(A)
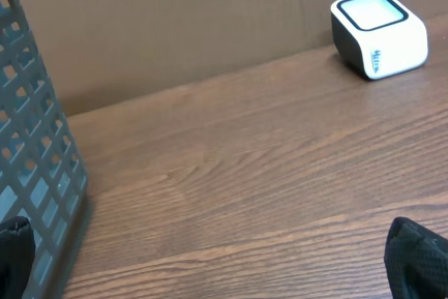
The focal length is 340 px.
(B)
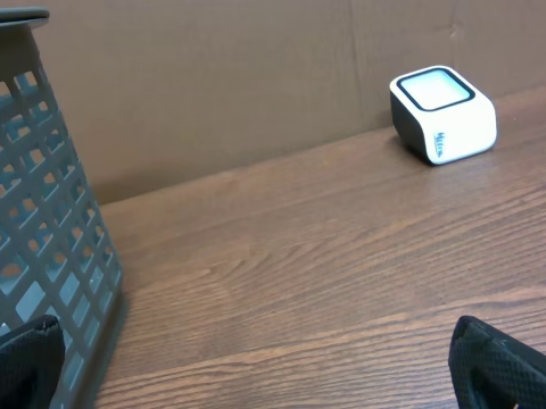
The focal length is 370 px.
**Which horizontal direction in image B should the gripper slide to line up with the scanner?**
right

